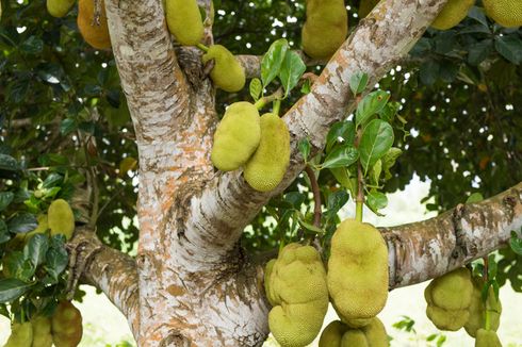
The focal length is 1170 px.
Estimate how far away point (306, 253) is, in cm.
319.8
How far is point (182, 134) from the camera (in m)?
3.686
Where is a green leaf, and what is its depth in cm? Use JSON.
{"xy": [375, 143], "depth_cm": 314.5}
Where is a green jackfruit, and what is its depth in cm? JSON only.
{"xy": [358, 273], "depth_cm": 295.0}
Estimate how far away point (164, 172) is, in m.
3.665
